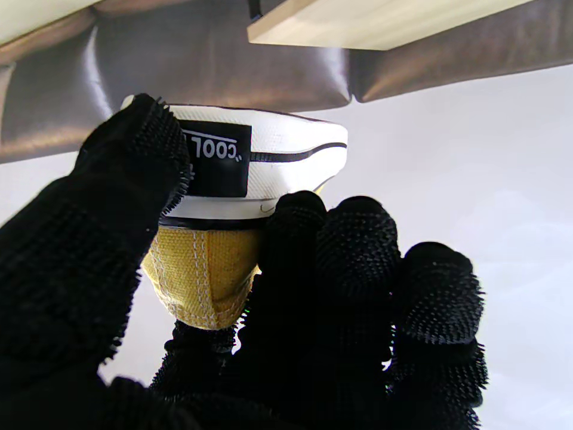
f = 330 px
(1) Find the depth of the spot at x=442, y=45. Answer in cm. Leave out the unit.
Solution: 37.9
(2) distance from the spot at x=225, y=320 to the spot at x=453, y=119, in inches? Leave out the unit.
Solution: 14.5
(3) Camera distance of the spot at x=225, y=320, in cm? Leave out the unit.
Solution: 11.3
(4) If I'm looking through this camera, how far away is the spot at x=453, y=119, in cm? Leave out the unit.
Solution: 38.6
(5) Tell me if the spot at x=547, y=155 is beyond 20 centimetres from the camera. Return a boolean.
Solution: True
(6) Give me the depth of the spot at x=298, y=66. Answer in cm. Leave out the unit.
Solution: 44.2
